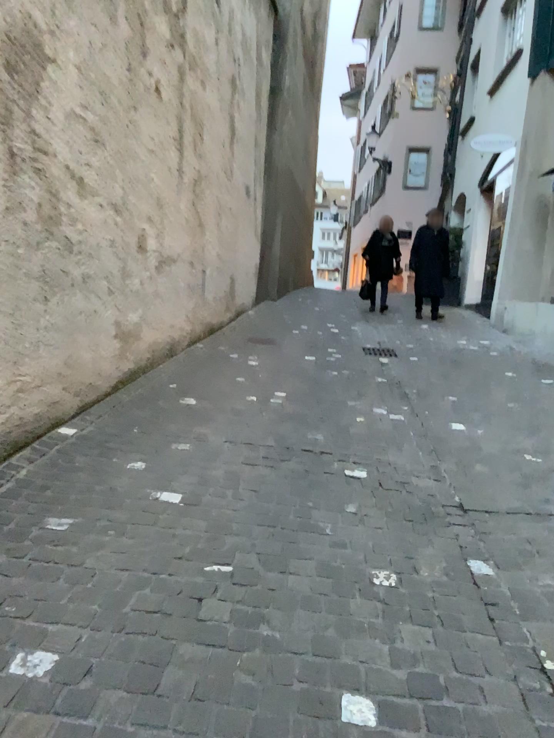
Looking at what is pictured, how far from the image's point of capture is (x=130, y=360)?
14.4 ft

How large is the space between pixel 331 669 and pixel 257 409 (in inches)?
96.7

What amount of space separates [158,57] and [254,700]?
4.49 meters

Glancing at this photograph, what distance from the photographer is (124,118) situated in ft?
13.1

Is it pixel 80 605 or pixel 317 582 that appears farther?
pixel 317 582

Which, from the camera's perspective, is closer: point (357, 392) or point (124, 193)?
point (124, 193)

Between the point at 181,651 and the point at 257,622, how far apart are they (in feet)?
0.89

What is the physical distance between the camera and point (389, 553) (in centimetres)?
245

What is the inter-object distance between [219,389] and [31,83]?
2371 mm

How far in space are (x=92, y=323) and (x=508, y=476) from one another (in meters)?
2.56

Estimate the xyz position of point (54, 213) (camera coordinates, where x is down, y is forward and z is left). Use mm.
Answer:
(-754, 3139, 1129)

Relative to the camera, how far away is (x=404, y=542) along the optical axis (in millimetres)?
2561

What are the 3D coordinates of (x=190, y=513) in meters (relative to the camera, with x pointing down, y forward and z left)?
(0.65, 2.62, 0.36)

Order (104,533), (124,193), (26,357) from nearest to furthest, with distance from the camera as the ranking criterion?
(104,533)
(26,357)
(124,193)

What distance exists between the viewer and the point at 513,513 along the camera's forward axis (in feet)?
9.60

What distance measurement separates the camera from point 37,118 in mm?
2918

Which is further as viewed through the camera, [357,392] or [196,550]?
[357,392]

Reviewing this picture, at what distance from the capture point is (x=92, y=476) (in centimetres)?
289

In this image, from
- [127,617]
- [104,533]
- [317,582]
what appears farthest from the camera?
[104,533]

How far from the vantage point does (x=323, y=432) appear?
3836mm

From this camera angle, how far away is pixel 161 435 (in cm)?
350

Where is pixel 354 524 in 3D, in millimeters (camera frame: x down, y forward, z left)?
(712, 2668, -343)

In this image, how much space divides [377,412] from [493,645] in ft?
8.30
